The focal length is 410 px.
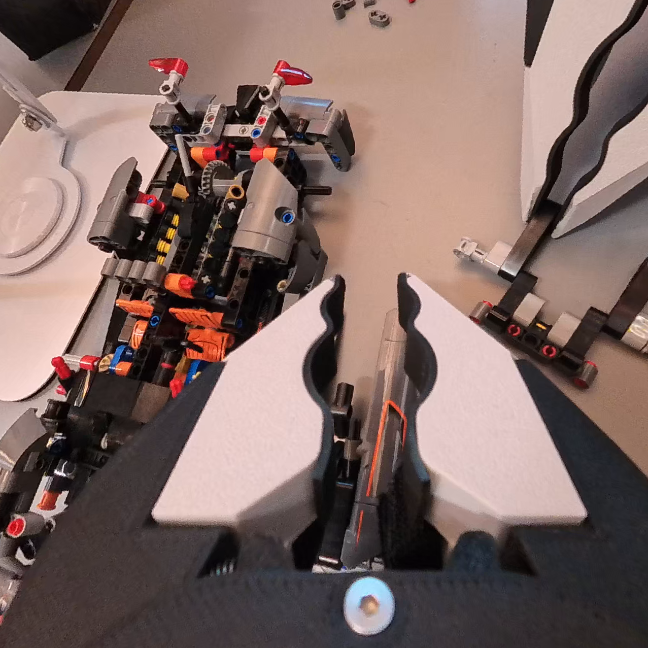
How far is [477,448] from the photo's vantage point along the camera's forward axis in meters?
0.071

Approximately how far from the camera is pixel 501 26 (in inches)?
9.04

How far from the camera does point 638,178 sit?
0.456 feet

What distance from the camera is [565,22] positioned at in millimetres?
128

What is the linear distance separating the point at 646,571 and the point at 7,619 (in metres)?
0.084

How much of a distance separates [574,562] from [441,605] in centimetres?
2.1

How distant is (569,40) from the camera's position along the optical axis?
130mm

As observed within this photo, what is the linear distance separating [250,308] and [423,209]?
4.03 inches

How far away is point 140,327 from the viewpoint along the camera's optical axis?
0.749 ft

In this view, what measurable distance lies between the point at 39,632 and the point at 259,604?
0.091 ft

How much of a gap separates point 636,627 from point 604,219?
0.179m

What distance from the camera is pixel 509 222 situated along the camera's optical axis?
0.191m

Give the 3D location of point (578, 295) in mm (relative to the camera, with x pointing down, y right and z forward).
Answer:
(-13, 113, 168)

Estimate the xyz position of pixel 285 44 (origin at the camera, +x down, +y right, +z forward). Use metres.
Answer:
(-0.195, -0.025, 0.290)

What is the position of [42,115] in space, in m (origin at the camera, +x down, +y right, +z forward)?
(-0.146, -0.194, 0.313)

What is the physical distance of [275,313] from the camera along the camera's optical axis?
0.697 feet

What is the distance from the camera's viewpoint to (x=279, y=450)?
0.075 meters
